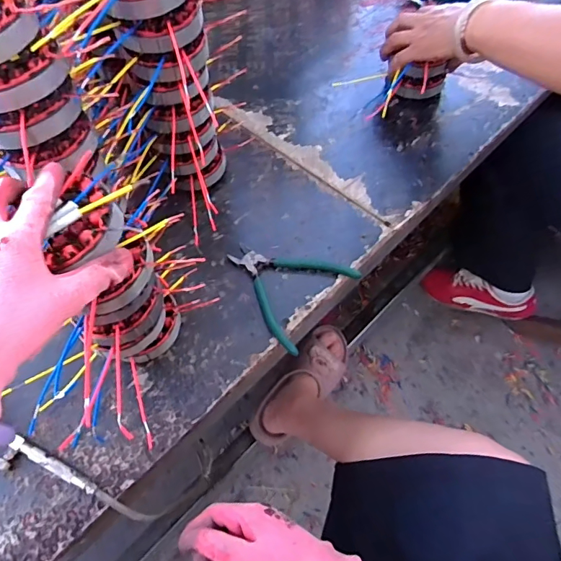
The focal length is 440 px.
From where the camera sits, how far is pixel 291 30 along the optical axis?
2.597ft

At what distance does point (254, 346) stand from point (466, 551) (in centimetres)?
28.0

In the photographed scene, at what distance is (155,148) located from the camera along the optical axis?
21.26 inches

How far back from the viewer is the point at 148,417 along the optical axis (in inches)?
17.39

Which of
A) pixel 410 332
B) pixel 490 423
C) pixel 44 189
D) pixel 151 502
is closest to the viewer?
pixel 44 189

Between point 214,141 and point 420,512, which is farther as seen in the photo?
point 214,141

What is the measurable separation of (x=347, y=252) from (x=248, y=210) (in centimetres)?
14.2

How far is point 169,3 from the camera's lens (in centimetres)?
39.2

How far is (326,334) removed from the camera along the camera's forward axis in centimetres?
85.9

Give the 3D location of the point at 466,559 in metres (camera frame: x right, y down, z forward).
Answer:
(0.174, 0.262, 0.426)

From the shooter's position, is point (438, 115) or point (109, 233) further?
point (438, 115)

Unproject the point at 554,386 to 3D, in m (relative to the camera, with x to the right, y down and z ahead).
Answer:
(0.600, 0.233, 1.012)

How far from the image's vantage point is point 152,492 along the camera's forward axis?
0.886 m

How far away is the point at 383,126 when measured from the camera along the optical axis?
65.8 centimetres

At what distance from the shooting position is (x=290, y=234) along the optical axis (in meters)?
0.555

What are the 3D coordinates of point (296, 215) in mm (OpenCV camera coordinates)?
(19, -84, 573)

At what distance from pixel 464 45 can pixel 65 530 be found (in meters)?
0.674

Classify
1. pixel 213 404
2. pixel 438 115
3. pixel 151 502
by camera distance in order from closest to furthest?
pixel 213 404 < pixel 438 115 < pixel 151 502

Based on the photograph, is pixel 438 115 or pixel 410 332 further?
pixel 410 332

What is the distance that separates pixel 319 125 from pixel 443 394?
0.662m

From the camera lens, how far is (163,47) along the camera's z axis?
1.381 feet

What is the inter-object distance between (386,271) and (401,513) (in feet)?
2.424

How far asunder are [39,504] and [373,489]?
0.359 meters
